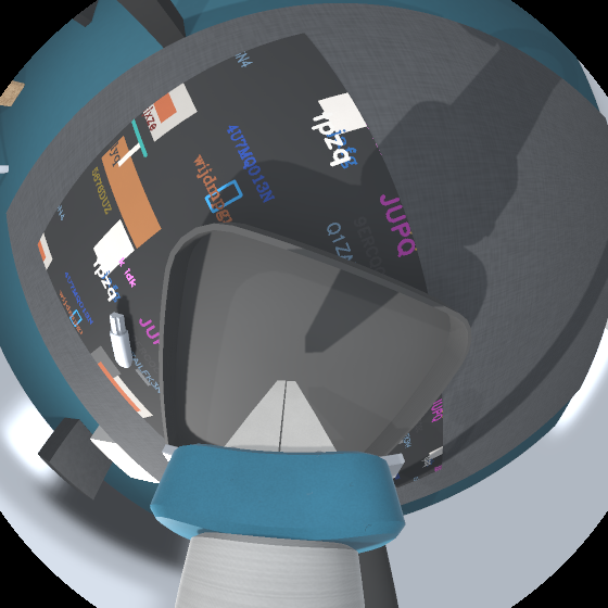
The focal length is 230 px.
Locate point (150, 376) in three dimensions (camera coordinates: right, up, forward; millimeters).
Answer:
(-141, -66, 170)

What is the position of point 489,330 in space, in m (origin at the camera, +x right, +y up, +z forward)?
(0.176, -0.025, 0.166)

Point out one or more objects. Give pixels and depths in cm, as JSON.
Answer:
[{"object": "plug", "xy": [121, 340], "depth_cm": 14.3}, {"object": "tray", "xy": [298, 333], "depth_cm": 15.4}]

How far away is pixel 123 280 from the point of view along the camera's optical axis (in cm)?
13.7

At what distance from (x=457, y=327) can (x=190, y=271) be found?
0.638 feet

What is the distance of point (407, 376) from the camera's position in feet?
0.569

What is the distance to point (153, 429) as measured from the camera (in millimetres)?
201

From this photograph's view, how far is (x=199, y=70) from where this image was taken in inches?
3.34

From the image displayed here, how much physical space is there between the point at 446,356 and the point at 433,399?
36 mm

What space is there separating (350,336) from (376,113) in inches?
6.01

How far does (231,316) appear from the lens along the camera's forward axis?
148 mm

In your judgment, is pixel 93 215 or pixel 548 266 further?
pixel 548 266

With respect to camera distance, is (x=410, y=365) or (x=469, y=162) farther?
(x=410, y=365)

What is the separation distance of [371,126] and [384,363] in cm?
16.9

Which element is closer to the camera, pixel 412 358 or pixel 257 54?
pixel 257 54

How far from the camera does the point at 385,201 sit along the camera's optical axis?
0.415 ft

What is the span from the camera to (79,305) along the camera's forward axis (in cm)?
14.2

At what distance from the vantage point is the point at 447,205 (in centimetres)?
12.7
